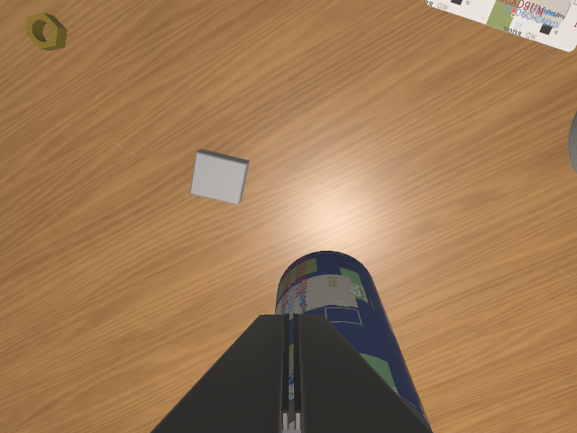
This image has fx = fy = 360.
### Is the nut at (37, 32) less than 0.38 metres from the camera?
yes

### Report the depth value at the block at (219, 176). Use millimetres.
209 millimetres

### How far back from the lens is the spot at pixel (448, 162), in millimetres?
215 millimetres

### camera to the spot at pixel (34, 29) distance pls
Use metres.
0.19 metres

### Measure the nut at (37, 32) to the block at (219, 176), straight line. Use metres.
0.12 metres

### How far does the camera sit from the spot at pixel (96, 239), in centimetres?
24 centimetres

